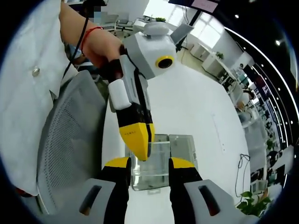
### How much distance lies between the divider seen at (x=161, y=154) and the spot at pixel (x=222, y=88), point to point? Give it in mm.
Somewhere around 1251 millimeters.

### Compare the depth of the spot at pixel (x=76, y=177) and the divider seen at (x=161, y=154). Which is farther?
Farther: the spot at pixel (x=76, y=177)

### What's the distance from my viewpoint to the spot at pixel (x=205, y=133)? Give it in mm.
Close to 431 millimeters.

